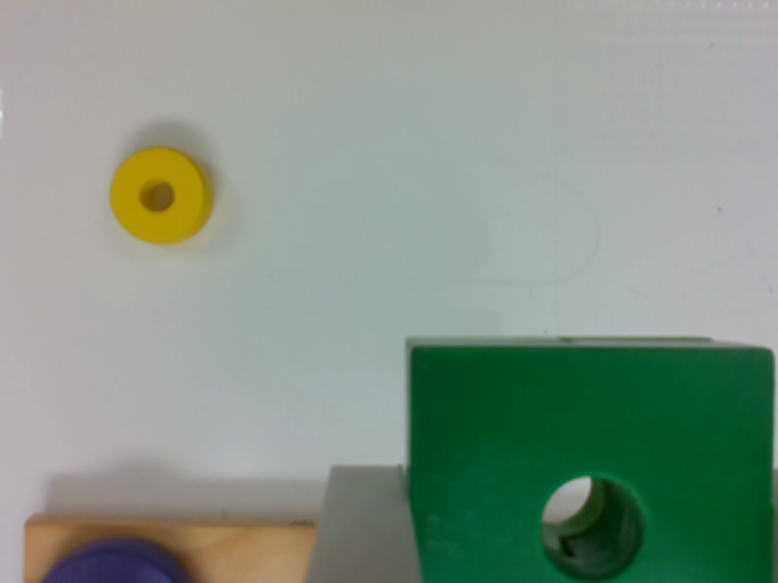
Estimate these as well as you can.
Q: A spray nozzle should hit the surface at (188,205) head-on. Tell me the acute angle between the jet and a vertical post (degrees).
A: 4
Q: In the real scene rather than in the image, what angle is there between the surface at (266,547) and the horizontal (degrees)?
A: 0
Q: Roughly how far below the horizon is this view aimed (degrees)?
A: 89
